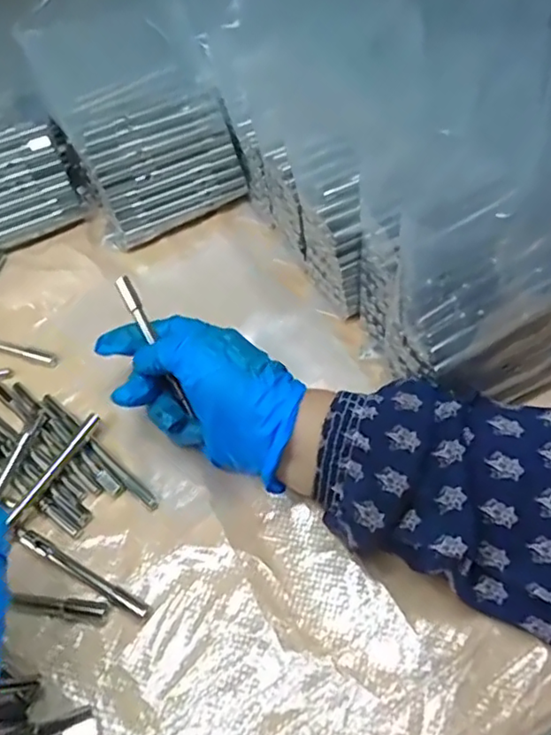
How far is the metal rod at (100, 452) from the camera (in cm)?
38.3
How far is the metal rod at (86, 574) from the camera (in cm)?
33.8
